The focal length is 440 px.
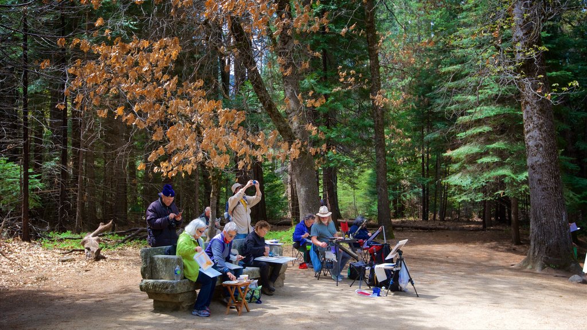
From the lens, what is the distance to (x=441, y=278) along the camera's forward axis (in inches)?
360

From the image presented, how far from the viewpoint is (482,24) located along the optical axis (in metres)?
11.6

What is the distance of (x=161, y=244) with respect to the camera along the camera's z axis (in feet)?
21.7

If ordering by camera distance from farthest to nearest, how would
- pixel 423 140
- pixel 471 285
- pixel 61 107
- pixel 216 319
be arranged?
pixel 423 140 → pixel 471 285 → pixel 61 107 → pixel 216 319

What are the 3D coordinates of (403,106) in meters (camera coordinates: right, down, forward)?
(5.03, -2.68, 20.19)

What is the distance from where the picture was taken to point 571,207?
46.6ft

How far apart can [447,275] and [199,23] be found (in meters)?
7.35

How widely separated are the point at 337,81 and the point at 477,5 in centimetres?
560

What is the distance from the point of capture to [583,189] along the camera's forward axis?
15422 mm

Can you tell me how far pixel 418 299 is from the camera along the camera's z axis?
6973 mm

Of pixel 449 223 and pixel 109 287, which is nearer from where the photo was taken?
pixel 109 287

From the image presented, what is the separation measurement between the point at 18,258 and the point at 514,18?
12.3m

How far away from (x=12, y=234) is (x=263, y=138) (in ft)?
30.1

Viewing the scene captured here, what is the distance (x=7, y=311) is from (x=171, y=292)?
260cm

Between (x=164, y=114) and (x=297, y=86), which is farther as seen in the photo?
(x=297, y=86)

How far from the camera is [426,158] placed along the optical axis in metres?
30.1

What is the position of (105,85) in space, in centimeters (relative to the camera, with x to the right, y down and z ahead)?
(-279, -119, 656)

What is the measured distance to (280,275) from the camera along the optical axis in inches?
297

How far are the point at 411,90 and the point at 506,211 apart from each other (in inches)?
369

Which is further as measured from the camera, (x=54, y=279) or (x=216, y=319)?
(x=54, y=279)

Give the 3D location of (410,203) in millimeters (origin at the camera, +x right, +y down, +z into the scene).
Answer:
(8492, 2775, 32219)

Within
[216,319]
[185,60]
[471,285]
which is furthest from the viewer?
[185,60]

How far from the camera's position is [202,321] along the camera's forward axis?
555cm
